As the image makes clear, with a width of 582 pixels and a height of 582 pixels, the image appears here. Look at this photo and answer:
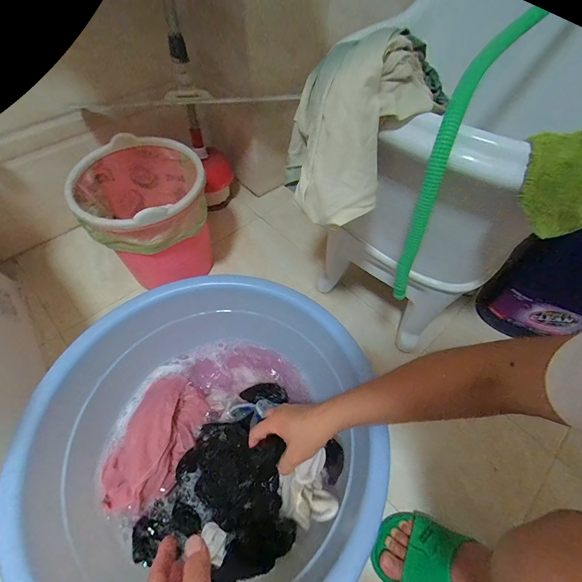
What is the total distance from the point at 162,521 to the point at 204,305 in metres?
0.351

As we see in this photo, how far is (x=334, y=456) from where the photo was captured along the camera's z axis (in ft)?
1.550

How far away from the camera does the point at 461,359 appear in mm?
360

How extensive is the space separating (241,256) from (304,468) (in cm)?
59.7

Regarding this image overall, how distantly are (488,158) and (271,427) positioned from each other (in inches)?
16.46

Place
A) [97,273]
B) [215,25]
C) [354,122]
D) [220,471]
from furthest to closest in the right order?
[97,273]
[215,25]
[220,471]
[354,122]

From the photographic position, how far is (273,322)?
61.8 cm

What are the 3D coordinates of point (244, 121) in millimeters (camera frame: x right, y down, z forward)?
(-127, -459, 843)

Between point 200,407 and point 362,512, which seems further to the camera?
point 200,407

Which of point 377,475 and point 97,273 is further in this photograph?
point 97,273

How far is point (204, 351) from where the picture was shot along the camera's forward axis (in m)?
0.659

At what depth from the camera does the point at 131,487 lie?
1.585 ft

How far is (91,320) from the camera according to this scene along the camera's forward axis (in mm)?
739

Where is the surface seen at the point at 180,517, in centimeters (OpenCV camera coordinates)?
(-17.4, 35.7, 49.1)

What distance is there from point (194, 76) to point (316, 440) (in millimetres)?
914

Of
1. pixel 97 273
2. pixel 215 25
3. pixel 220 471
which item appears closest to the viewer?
pixel 220 471

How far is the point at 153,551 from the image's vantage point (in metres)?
0.464

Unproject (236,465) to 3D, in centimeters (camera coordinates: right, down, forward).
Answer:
(-7.8, 24.9, 44.4)

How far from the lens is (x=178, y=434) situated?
21.99 inches

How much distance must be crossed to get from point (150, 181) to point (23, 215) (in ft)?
1.057

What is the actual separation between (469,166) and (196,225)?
0.487m

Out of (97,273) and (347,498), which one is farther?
(97,273)

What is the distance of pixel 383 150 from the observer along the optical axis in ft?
1.220
